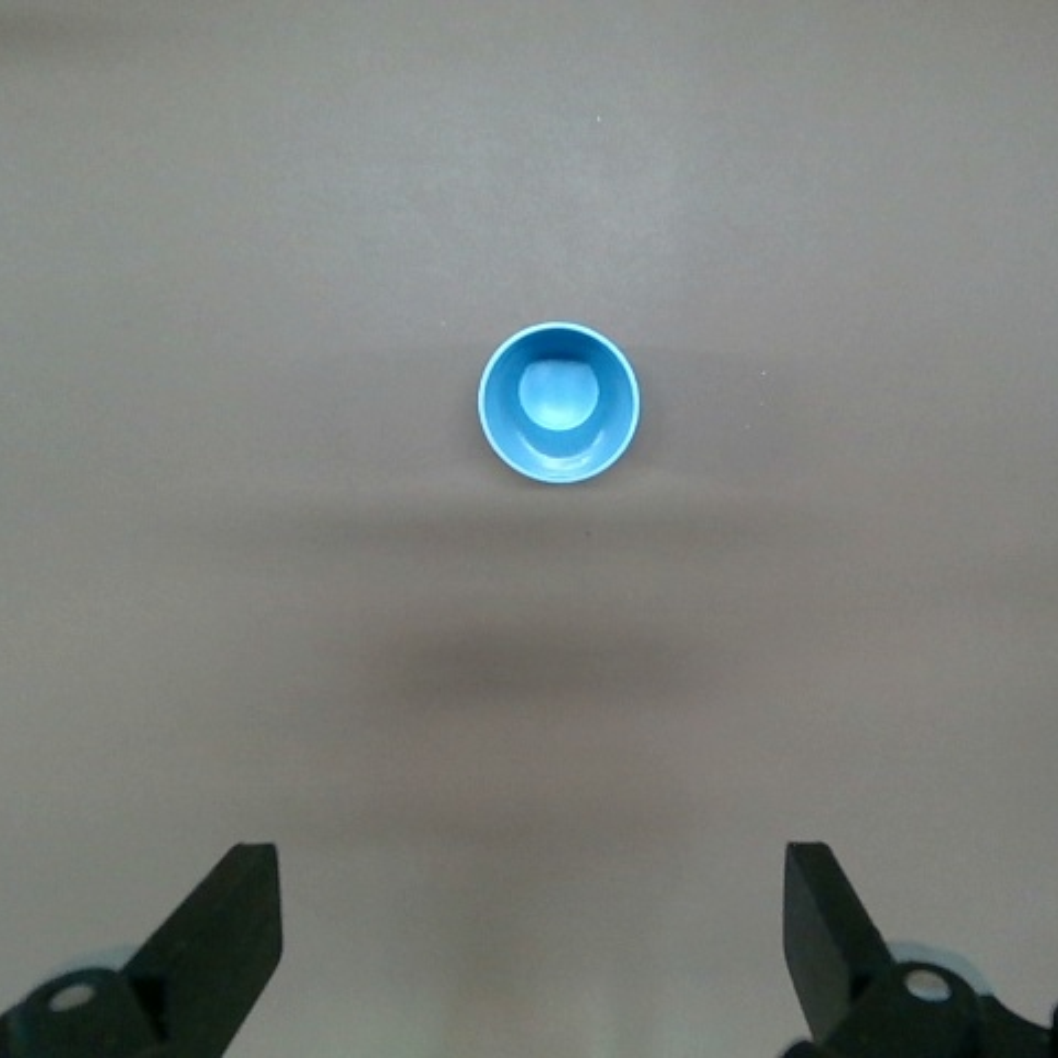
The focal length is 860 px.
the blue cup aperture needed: 3.5 inches.
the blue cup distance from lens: 20.1 inches.
